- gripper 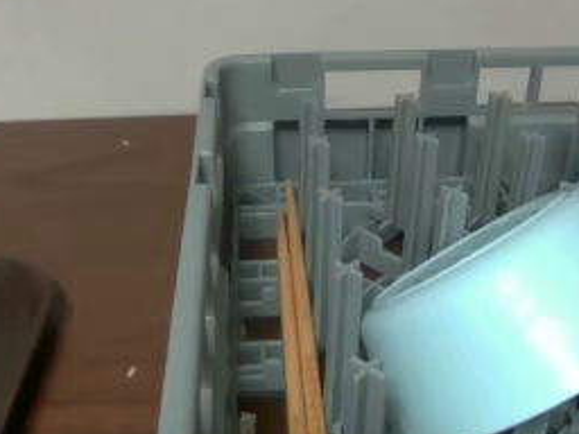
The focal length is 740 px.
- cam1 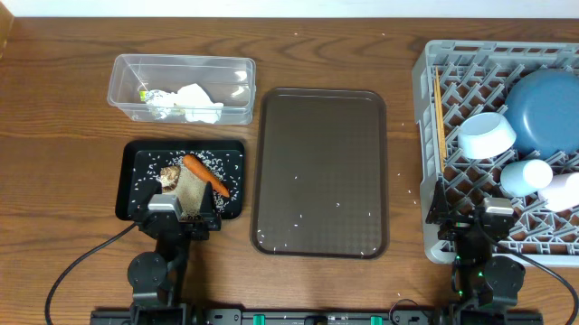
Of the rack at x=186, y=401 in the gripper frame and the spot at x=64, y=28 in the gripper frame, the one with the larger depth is the spot at x=64, y=28 in the gripper frame.
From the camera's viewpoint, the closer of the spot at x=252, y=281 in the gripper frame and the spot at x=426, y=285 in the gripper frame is the spot at x=426, y=285 in the gripper frame.
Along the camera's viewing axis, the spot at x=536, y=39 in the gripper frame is 60.9 centimetres out.
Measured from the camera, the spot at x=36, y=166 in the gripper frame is 54.1 centimetres away.
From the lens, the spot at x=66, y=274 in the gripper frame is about 42.2 centimetres away.
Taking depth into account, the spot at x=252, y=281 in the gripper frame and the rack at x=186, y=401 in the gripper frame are 18.6 centimetres apart.
